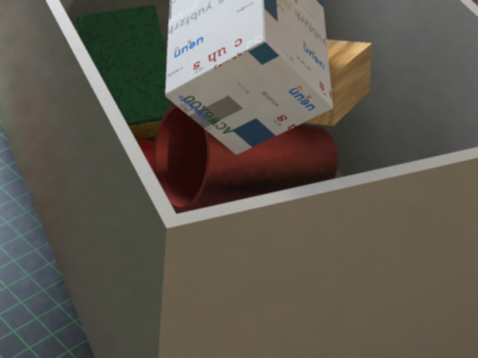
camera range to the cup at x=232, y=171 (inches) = 23.0
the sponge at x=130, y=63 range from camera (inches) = 28.6
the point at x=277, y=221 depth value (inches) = 18.3
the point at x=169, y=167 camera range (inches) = 24.8
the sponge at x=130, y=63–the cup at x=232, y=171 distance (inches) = 7.2
